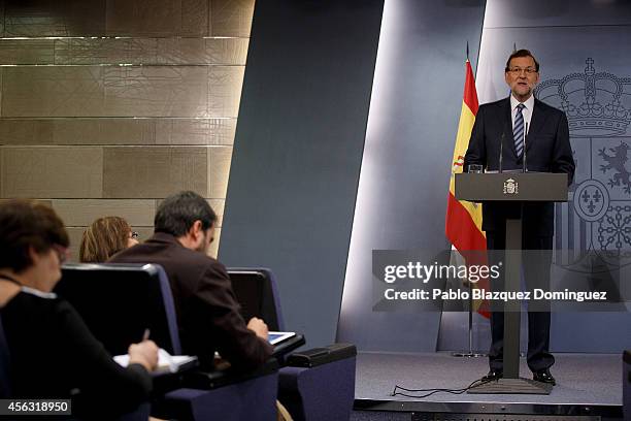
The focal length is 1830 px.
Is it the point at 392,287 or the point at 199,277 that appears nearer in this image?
the point at 199,277

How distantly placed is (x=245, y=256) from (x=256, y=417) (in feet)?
24.9

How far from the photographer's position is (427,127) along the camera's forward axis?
14.3 metres

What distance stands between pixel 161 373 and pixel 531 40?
31.5ft

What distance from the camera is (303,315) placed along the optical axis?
45.1 ft

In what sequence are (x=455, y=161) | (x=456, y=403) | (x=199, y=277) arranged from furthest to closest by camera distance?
(x=455, y=161), (x=456, y=403), (x=199, y=277)

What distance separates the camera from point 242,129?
14.5 metres

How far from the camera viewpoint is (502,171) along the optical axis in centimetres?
922

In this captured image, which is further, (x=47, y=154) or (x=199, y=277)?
(x=47, y=154)

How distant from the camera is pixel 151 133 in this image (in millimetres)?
14898

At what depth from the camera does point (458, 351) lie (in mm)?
14039

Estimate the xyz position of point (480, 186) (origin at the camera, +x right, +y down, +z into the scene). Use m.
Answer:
(0.82, -0.12, 9.02)

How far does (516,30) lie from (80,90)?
11.8 ft

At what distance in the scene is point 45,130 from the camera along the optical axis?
15102mm

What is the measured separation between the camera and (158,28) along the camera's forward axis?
1494 centimetres

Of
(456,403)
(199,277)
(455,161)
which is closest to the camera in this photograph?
(199,277)

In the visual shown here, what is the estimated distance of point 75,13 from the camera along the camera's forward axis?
15148 millimetres

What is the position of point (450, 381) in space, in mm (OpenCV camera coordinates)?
(803, 1018, 10914)

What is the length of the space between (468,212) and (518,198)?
13.7 ft

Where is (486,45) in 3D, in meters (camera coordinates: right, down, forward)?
(1.34, -1.30, 14.41)

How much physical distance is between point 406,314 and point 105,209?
2.68 metres

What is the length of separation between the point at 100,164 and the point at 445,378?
4.77 metres

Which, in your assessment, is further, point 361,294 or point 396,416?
point 361,294
